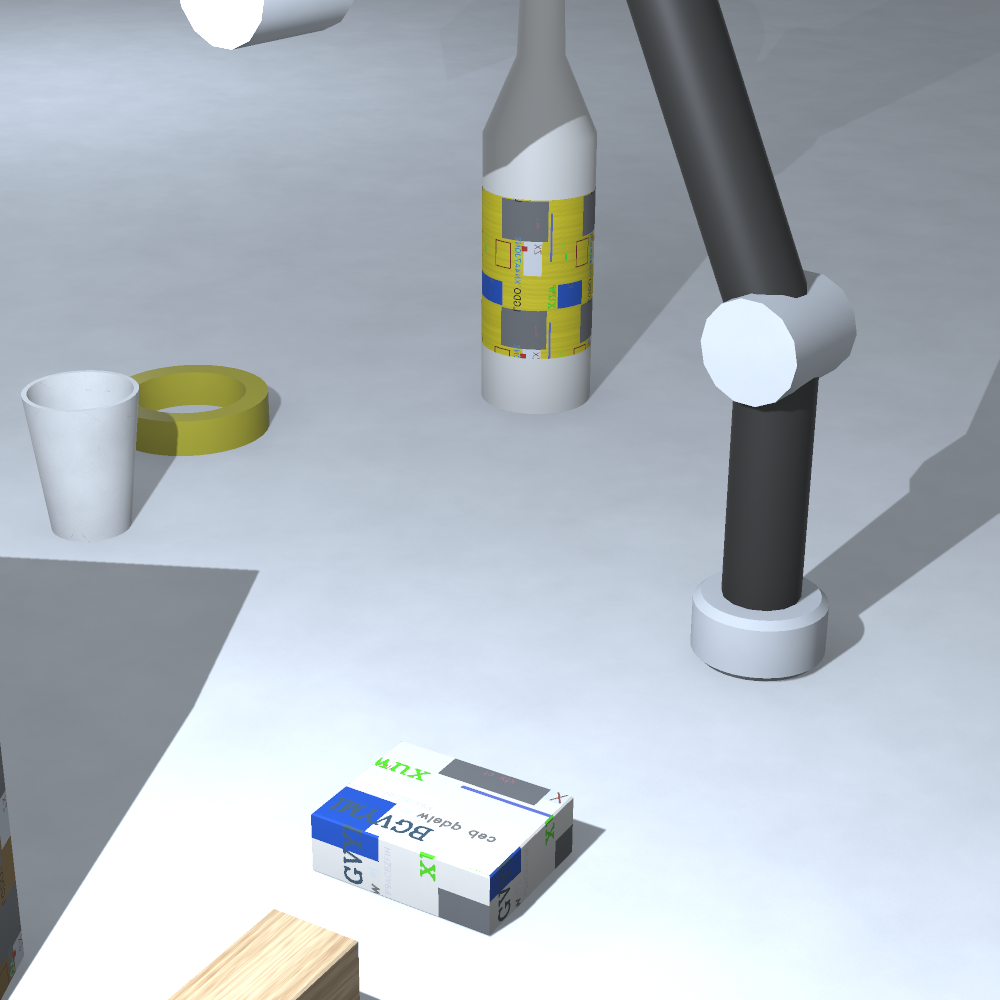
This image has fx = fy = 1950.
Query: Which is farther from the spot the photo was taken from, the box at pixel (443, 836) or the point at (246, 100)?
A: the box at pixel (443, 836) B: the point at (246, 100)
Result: B: the point at (246, 100)
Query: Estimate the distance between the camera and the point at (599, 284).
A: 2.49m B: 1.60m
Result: B: 1.60m
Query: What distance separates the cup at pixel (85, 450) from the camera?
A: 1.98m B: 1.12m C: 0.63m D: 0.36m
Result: B: 1.12m
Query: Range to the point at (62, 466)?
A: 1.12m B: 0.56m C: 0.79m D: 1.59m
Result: A: 1.12m
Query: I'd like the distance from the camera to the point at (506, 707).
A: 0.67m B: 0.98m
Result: B: 0.98m
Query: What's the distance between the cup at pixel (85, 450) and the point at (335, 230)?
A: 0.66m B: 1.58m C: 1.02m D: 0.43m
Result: A: 0.66m
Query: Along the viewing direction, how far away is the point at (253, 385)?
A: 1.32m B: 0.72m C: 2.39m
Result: A: 1.32m
